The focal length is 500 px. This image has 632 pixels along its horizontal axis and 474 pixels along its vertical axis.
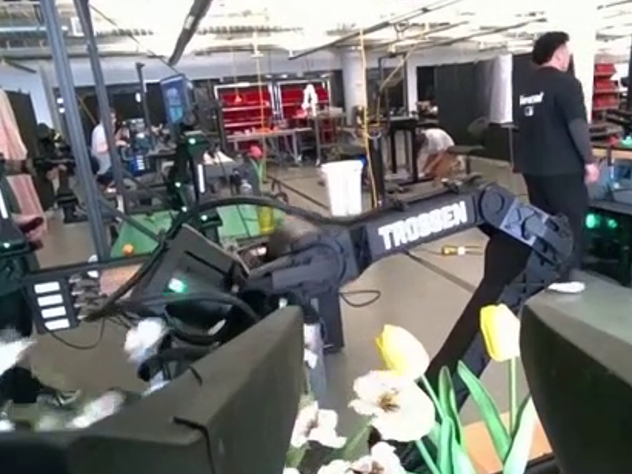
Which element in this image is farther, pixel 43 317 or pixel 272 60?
pixel 272 60

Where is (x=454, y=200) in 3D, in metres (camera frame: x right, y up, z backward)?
(0.130, 0.034, -0.460)

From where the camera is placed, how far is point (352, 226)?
1.427 ft

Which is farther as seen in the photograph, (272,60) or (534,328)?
(272,60)

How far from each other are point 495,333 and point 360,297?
2.88 m

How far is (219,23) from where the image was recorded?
424.8 cm

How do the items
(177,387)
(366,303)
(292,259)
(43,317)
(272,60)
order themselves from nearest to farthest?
(177,387) → (292,259) → (43,317) → (366,303) → (272,60)

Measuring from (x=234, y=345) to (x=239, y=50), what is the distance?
4.56 m

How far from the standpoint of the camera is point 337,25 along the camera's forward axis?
435.1cm

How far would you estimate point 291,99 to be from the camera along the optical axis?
4.41 meters

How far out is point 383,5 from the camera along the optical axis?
435.0cm

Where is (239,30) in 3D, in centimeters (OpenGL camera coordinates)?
(-63.5, 173.3, -427.7)

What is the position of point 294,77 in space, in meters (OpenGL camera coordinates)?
(-0.178, 1.386, -4.407)

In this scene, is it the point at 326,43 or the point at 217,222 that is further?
the point at 326,43

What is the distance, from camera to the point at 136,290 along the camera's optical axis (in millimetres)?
390

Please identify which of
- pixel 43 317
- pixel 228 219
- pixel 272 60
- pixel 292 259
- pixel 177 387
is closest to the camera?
pixel 177 387

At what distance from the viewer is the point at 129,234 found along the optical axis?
202.0 centimetres

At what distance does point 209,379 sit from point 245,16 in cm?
462.2

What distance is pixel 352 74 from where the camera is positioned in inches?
174.98

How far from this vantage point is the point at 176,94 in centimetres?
376.1

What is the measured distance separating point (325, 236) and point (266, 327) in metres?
0.33

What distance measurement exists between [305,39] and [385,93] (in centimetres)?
83.3

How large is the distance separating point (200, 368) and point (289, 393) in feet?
0.08
